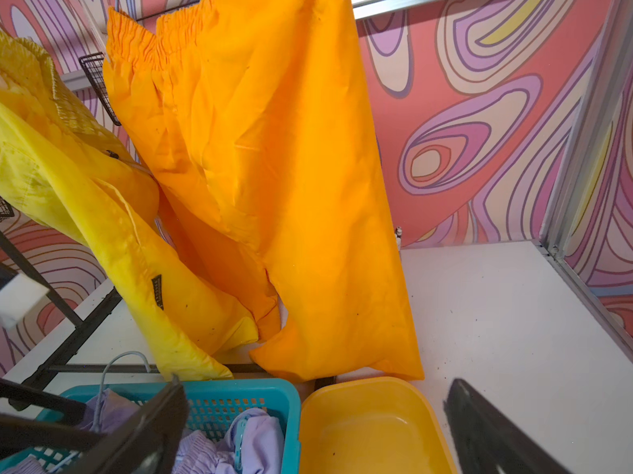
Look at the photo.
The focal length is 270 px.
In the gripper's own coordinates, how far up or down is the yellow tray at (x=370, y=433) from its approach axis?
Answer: The TCP, moving up or down in the end effector's frame to center on the yellow tray at (x=370, y=433), needs to go 28.3 cm down.
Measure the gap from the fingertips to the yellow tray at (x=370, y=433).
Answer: Straight-line range from the fingertips to the yellow tray at (x=370, y=433): 32.8 cm.
